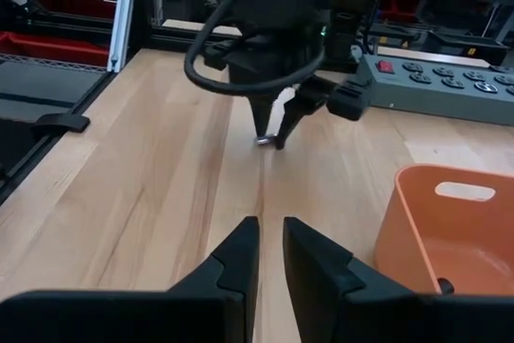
Tell me the horizontal and vertical moves to align the end effector with the orange bin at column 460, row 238. Roughly is fine.
Answer:
0.18 m right, then 0.09 m down
Along the tool's pointing axis, how far past the tip is the orange bin? Roughly is fine.
Answer:
0.13 m
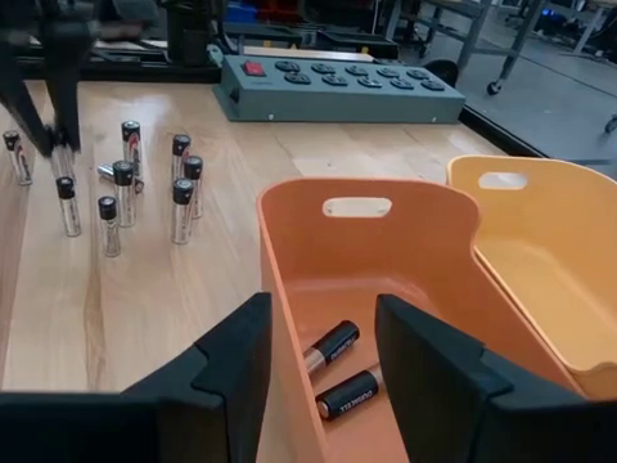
Tell me the horizontal and vertical moves to align the end effector with the silver-and-black battery at column 14, row 147. Roughly is fine.
Answer:
0.21 m left, then 0.01 m up
Along the tool's pointing axis, how far past the tip is the silver-and-black battery at column 14, row 147? Roughly is fine.
Answer:
0.21 m
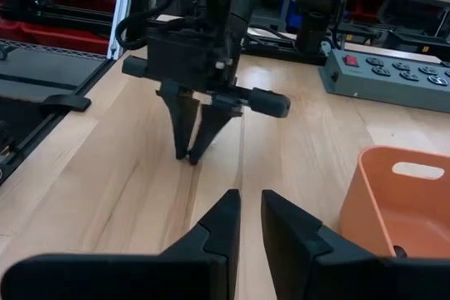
Tell me the horizontal and vertical moves to align the end effector with the orange bin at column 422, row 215. Roughly is fine.
Answer:
0.19 m right, then 0.10 m down
Along the tool's pointing axis, how far past the tip is the orange bin? Roughly is fine.
Answer:
0.13 m
